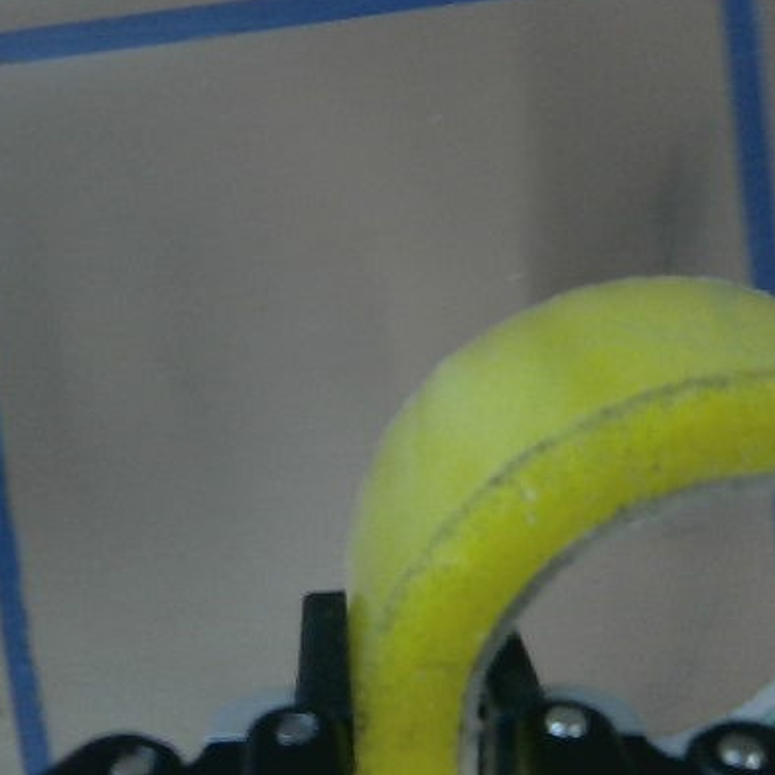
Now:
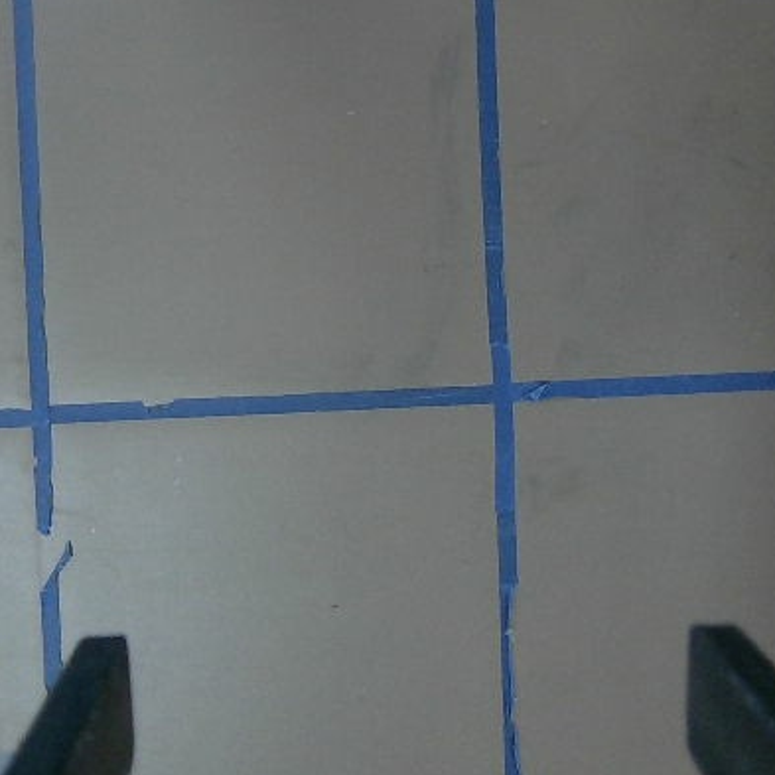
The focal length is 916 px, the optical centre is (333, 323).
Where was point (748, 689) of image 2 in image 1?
on the gripper
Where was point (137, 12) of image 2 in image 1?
[130, 129]
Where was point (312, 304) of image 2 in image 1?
hidden
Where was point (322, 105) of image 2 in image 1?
[460, 267]
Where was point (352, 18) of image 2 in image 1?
[503, 110]
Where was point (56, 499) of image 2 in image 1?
out of view
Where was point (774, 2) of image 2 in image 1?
out of view
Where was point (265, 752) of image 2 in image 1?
out of view
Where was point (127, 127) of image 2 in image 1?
[129, 325]
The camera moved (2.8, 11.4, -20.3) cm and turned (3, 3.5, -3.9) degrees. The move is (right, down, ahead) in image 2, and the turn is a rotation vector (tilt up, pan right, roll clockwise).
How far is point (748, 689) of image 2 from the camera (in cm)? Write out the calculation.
Same point in image 1: it moves with the camera, so can't triangulate
Depth by eye ≈ 12.3 cm
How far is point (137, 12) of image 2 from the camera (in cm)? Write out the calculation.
Same point in image 1: (130, 129)
Lens distortion: small
Without the rotation = (130, 129) rotated by (-3, -3.5, 3.9) degrees = (85, 161)
Parallax in y = 161 - 12 = 149 px
Pixels from centre = 161 - 323 = -162 px
Depth = (focal length · move down - pixels from centre · move ahead) / parallax = (916 · 11.4 - (-162) · (-20.3)) / 149 = (10442.4 - 3288.6) / 149 = 7153.8 / 149 = 48.0 cm
